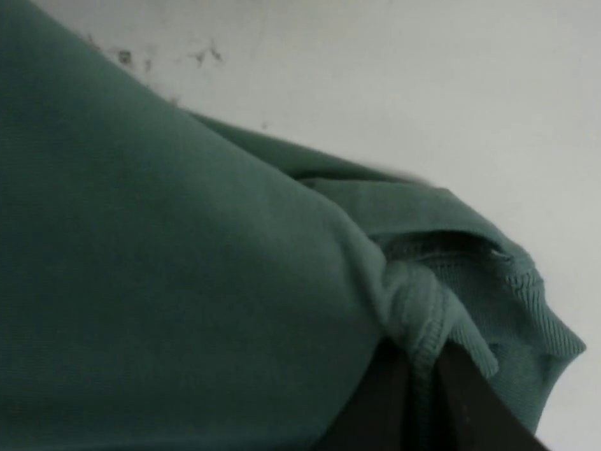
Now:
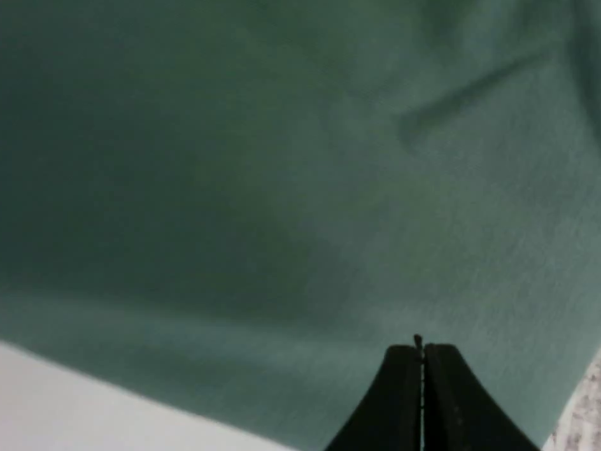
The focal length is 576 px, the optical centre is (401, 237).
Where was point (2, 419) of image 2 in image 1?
out of view
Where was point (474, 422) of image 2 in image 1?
on the gripper
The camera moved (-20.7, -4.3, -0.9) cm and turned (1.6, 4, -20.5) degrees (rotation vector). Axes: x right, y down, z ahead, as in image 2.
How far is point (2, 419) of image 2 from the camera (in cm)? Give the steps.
In image 1: out of view, so can't triangulate
Depth by eye ≈ 21.6 cm
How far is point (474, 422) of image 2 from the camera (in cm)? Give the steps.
In image 1: it moves with the camera, so can't triangulate
Depth by eye ≈ 8.4 cm
